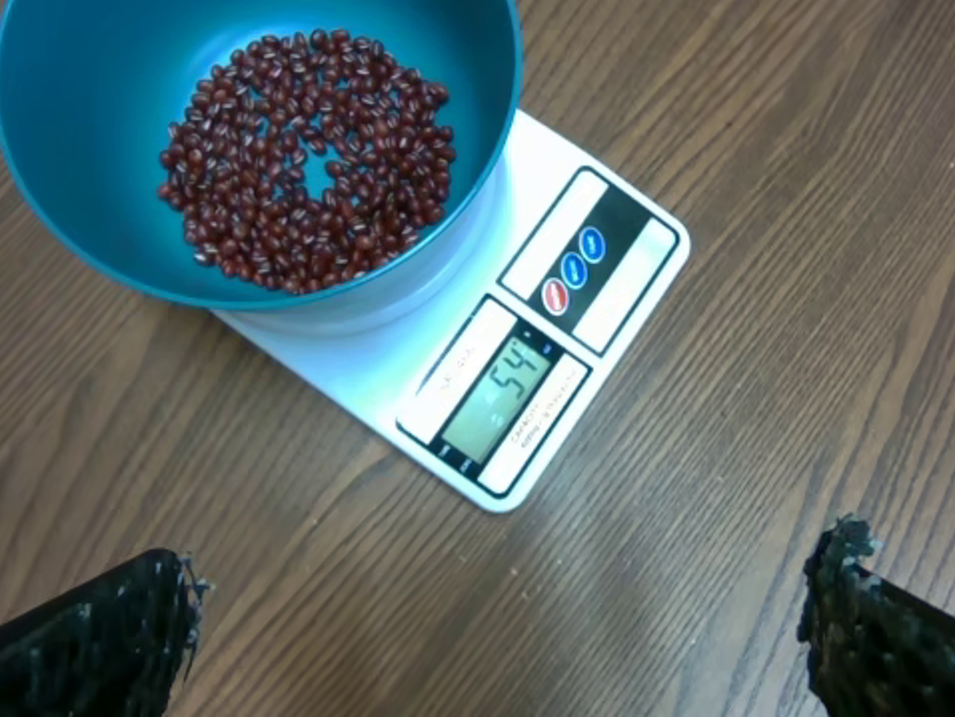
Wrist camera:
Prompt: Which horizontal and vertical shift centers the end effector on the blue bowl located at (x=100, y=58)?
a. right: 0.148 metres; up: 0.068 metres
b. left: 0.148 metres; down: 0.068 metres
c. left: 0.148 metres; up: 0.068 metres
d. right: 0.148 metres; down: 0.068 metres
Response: c. left: 0.148 metres; up: 0.068 metres

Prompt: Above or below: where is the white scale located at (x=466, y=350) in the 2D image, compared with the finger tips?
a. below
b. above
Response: b. above

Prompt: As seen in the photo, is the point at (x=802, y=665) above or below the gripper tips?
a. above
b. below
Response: b. below

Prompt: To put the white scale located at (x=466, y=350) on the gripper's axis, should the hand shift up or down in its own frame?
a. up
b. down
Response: b. down

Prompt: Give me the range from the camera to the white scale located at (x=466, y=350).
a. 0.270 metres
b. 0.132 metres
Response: a. 0.270 metres

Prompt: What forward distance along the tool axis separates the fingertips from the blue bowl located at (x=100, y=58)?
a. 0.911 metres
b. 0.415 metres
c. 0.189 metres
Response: c. 0.189 metres

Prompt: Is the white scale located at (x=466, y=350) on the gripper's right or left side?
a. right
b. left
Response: b. left

